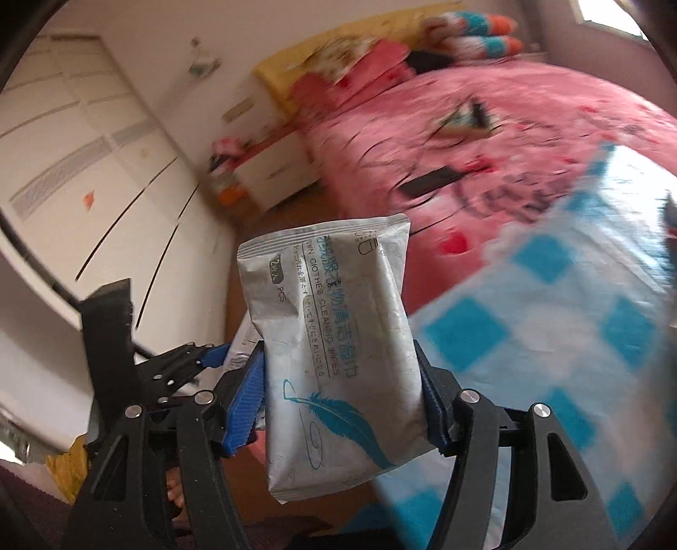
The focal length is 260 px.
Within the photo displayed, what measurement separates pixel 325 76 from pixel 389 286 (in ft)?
5.07

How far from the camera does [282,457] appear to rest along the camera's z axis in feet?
0.28

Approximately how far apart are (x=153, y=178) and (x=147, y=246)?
0.55 meters

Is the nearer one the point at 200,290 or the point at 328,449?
the point at 328,449

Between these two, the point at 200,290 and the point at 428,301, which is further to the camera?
the point at 200,290

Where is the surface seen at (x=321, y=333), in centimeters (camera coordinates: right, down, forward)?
(-0.8, 2.3, 11.0)

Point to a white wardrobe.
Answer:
(85, 177)

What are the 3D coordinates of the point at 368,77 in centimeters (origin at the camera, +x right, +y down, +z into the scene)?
(15.6, -113.5, 113.0)

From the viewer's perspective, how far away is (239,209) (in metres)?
1.79

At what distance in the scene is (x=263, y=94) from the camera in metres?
1.51

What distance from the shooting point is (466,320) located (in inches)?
7.63

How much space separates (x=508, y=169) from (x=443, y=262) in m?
0.29

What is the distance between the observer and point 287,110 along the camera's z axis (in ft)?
5.07

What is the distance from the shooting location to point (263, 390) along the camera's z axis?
0.320 ft

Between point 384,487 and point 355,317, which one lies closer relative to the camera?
point 355,317

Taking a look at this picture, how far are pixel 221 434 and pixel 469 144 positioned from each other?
0.70 meters

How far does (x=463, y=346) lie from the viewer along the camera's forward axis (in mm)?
181

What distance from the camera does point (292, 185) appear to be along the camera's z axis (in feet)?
5.63
